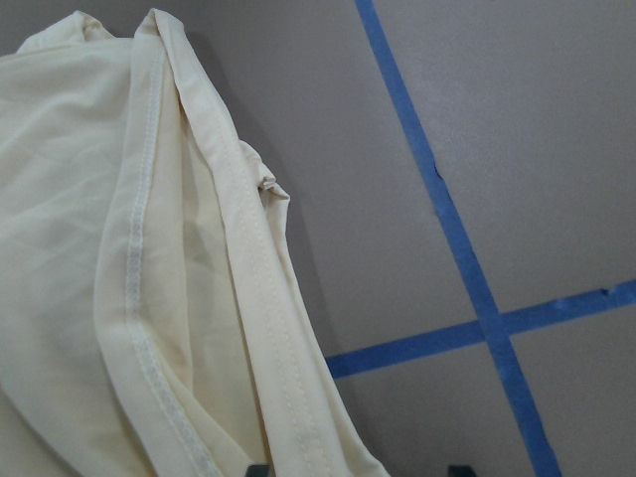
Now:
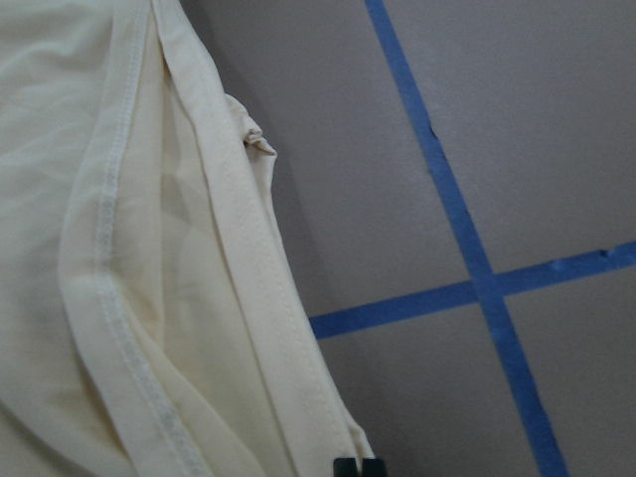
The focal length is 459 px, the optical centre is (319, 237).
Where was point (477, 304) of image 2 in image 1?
[484, 343]
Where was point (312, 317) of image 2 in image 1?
[329, 357]
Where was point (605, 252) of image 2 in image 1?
[606, 291]
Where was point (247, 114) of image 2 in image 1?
[261, 160]
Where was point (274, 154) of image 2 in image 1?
[288, 198]
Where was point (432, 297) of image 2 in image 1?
[441, 337]
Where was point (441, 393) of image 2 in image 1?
[452, 430]
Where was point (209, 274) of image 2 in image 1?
[230, 319]
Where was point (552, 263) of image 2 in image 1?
[555, 302]
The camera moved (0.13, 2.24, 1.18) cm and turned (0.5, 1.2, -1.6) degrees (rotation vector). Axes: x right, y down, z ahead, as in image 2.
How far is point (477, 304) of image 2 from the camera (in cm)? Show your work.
Same point in image 1: (484, 343)
Lens distortion: small
With the camera's turn undone = (484, 343) rotated by (-0.5, -1.2, 1.6) degrees = (471, 351)
Shift in y = 351 − 304 = 47 px
Pixels from centre = 351 − 237 = 114 px
Depth = (focal length × move down − pixels from centre × move ahead) ÷ shift = (459 × 2.24 − 114 × 1.18) ÷ 47 = (1028.16 − 134.52) ÷ 47 = 893.64 ÷ 47 = 19.0 cm
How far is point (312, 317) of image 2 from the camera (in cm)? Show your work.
Same point in image 1: (329, 357)
Lens distortion: small
With the camera's turn undone = (329, 357) rotated by (-0.5, -1.2, 1.6) degrees = (316, 361)
Shift in y = 361 − 317 = 44 px
Pixels from centre = 361 − 237 = 124 px
Depth = (focal length × move down − pixels from centre × move ahead) ÷ shift = (459 × 2.24 − 124 × 1.18) ÷ 44 = (1028.16 − 146.32) ÷ 44 = 881.84 ÷ 44 = 20.0 cm
